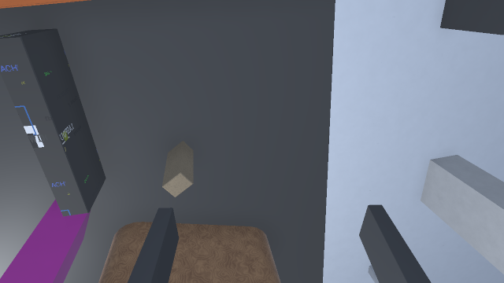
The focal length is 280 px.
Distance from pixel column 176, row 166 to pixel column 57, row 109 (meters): 0.140
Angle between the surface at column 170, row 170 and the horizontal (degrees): 90
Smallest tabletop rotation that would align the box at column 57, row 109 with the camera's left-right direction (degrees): 88
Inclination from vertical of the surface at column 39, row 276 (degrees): 0
